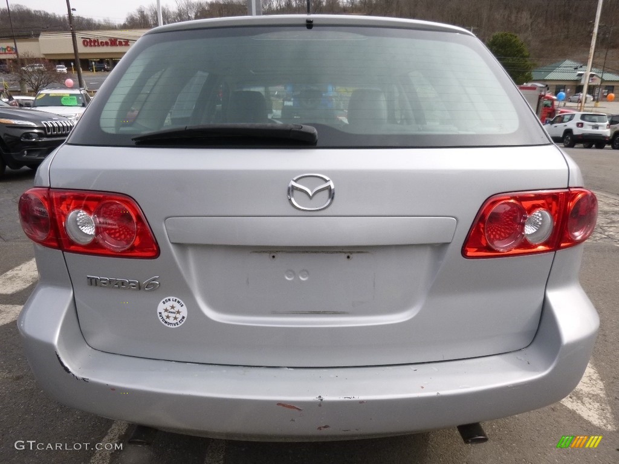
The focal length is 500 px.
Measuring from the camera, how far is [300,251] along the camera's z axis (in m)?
1.55

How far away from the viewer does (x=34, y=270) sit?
15.1 ft

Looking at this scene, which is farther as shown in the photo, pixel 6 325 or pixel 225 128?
pixel 6 325

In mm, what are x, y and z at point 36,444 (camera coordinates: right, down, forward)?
(-1255, 977, 2293)

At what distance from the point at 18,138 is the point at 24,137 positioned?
0.32 ft

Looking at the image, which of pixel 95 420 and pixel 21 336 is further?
pixel 95 420

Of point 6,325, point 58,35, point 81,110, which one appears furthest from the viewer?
point 58,35

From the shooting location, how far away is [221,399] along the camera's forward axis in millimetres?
1520

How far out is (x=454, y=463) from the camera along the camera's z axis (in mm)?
2162

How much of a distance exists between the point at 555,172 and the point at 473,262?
412 millimetres

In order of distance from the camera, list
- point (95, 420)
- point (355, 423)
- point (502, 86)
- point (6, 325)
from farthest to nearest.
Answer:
point (6, 325) → point (95, 420) → point (502, 86) → point (355, 423)

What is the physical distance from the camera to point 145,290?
5.28 feet

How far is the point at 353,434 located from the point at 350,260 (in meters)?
0.55

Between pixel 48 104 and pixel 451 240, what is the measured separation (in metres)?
15.2

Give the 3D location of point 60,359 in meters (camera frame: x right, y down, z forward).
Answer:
(-0.81, 0.42, 1.63)

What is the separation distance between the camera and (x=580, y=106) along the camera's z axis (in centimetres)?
5091

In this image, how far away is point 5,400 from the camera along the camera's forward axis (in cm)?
264

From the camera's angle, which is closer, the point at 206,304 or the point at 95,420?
the point at 206,304

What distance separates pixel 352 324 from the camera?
1.61 meters

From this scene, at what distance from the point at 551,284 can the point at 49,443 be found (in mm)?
2256

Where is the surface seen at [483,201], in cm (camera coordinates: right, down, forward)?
(55, -10, 157)

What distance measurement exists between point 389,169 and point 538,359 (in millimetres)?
810

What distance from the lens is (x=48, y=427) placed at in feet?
7.89
